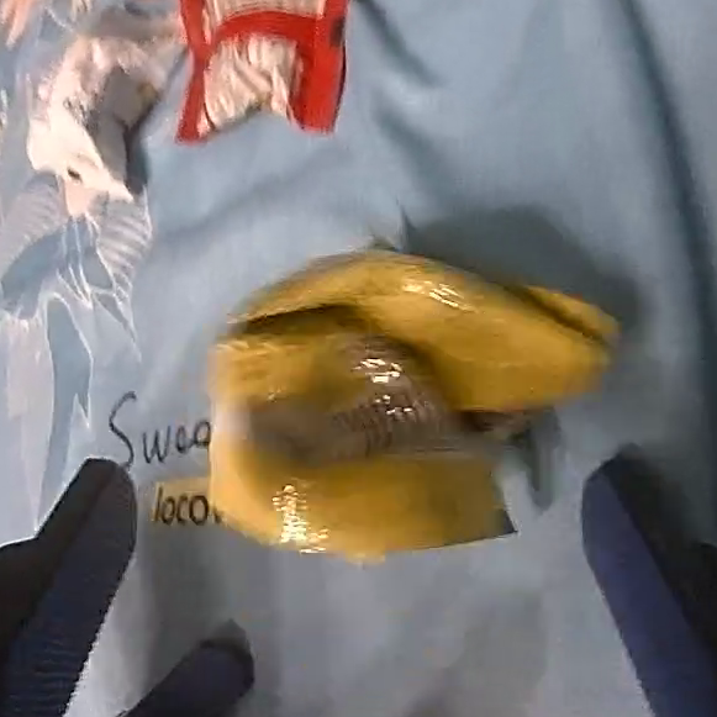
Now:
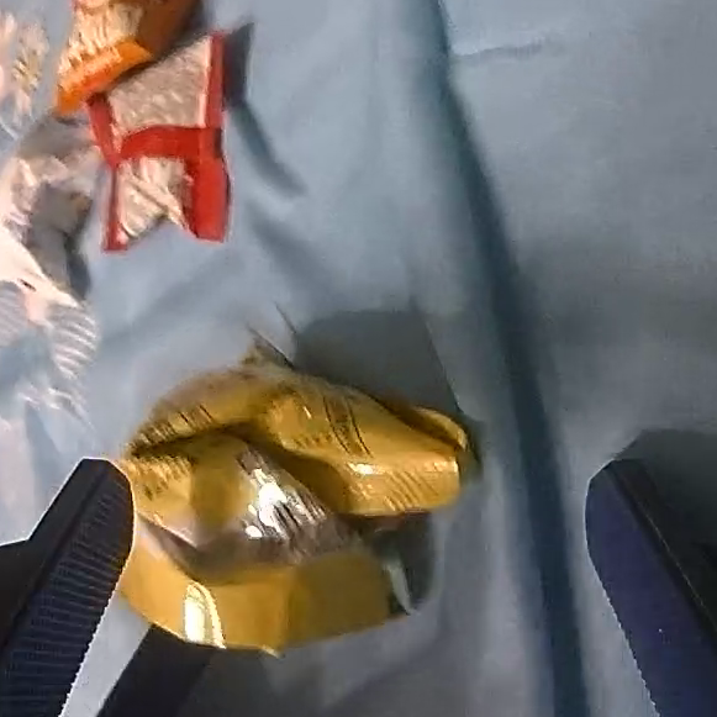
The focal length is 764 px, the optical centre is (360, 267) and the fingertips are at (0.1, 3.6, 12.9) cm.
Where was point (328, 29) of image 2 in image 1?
out of view
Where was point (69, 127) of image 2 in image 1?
[141, 18]
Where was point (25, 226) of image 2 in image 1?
[88, 108]
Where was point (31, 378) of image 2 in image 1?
[64, 274]
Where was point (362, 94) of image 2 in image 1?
out of view
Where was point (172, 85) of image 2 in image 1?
out of view
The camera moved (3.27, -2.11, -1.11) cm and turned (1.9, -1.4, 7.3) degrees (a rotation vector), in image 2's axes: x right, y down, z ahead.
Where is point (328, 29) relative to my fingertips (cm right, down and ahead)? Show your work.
Match in image 1: out of view, so can't triangulate
Depth by eye ≈ 18.7 cm
Right of the camera ≈ -0.8 cm
Down from the camera ≈ -6.0 cm
Offset = (right, down, depth) - fingertips = (-0.8, -6.0, 18.7) - (0.1, 3.6, 12.9) = (-0.9, -9.6, 5.8) cm
Would the fingertips close on that exact spot? no
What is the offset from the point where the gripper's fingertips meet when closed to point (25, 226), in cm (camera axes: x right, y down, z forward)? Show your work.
Match in image 1: (88, 108)
Lens distortion: too large to triangulate
Depth by eye ≈ 28.6 cm
Right of the camera ≈ -13.5 cm
Down from the camera ≈ -1.6 cm
Offset = (right, down, depth) - fingertips = (-13.5, -1.6, 28.6) - (0.1, 3.6, 12.9) = (-13.6, -5.2, 15.7) cm
Would the fingertips close on that exact spot? no
